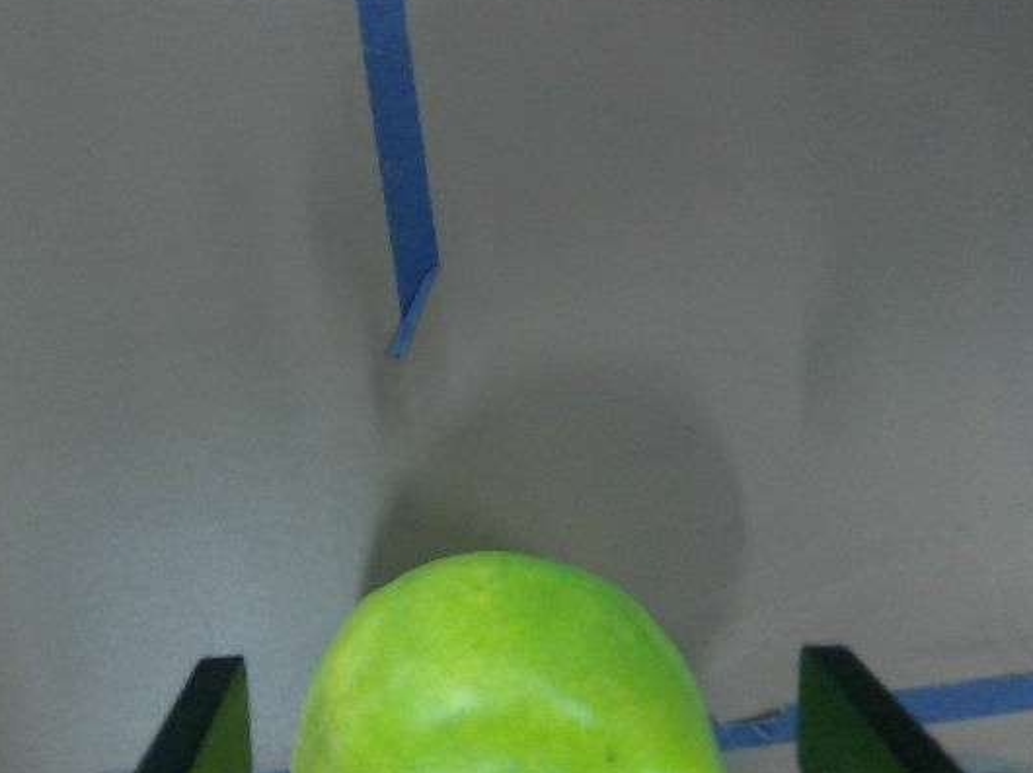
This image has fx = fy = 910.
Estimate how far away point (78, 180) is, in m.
0.193
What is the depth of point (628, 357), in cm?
19.9
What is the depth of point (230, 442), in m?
0.201
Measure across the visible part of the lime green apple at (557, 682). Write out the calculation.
True span ≈ 7.8 cm
Edge pixels: (312, 682), (694, 682)
Span in the image = 694 - 312 = 382 px
